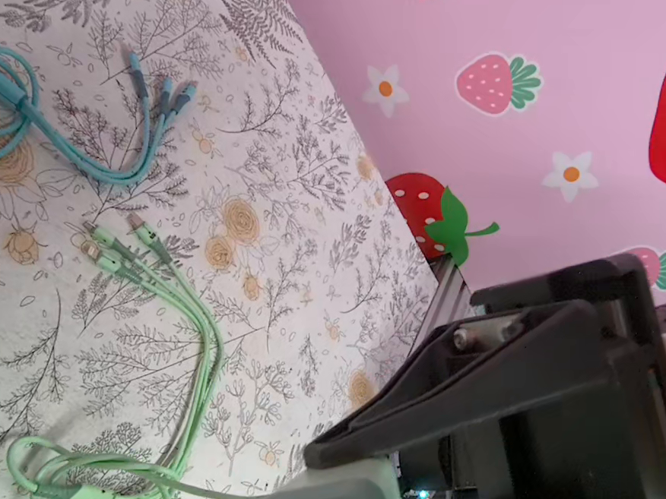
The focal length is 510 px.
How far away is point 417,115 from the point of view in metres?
0.667

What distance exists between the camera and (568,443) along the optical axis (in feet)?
0.480

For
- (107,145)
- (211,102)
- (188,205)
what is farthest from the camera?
(211,102)

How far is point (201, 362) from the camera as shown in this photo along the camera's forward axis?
38.8cm

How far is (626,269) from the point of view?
0.140m

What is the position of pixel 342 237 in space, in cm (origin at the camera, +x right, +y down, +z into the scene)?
(1.1, -1.0, 56.4)

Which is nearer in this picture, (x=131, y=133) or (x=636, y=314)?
(x=636, y=314)

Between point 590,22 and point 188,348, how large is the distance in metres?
0.497

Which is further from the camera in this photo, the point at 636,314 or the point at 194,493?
the point at 194,493

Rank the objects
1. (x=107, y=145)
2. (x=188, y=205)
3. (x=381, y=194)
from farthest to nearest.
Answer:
(x=381, y=194), (x=188, y=205), (x=107, y=145)

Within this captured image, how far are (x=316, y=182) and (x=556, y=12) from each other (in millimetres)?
305

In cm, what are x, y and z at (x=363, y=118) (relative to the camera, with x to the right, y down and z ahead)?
(4.2, -16.3, 70.6)

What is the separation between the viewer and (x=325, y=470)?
0.113 meters

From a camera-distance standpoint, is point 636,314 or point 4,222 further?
point 4,222

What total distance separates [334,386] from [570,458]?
35.7cm

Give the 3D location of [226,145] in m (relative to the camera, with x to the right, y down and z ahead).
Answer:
(-0.093, -0.084, 0.469)

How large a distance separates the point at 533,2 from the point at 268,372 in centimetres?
44.9

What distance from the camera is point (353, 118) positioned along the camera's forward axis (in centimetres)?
71.0

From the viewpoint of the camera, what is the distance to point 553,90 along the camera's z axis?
0.577 m

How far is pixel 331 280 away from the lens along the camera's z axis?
0.531 metres

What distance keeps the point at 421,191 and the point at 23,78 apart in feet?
1.612

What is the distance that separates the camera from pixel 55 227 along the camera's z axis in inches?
13.31
